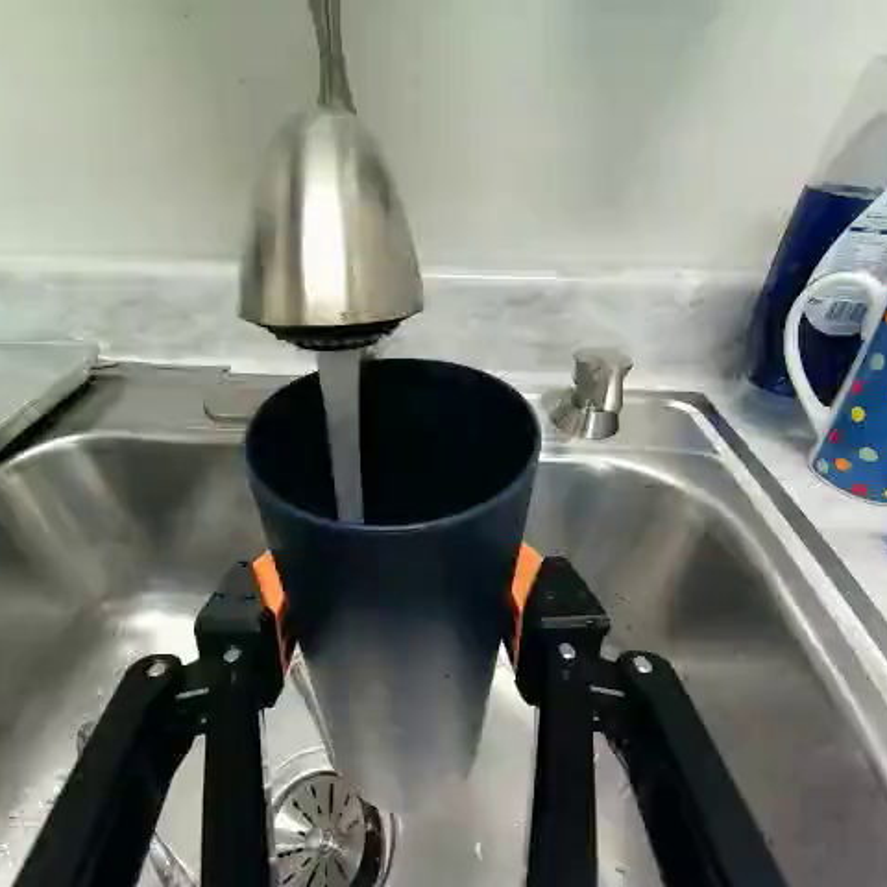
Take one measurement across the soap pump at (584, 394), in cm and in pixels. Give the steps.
True span ≈ 6.7 cm
Endpoints: (576, 434), (595, 347)
Apparent span = √((595 - 576)² + (434 - 347)²) = 89 px
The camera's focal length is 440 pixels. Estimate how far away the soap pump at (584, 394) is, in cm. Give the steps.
Distance from the camera = focal length · true span / apparent span = 440 · 6.7 / 89 = 33.1 cm
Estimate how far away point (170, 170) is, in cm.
37.0
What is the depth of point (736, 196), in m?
0.345
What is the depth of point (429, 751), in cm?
15.4
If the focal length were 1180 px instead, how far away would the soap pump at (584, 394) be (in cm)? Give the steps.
Distance from the camera = focal length · true span / apparent span = 1180 · 6.7 / 89 = 88.8 cm
